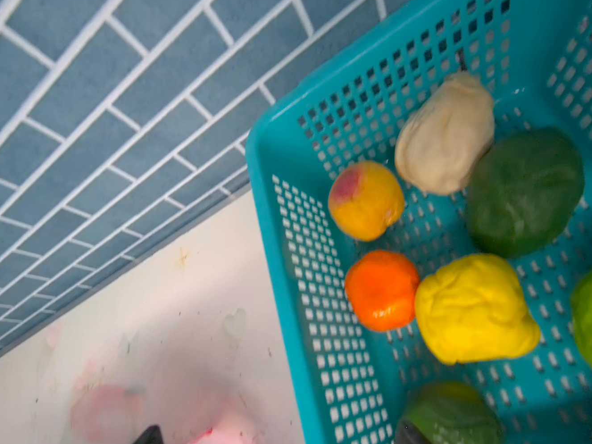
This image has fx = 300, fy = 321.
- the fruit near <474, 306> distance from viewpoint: 18.8 centimetres.
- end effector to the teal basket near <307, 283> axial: 14.3 centimetres.
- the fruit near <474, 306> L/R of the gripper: Right.
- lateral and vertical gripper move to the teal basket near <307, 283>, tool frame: 2.8 centimetres right / 3.1 centimetres down.
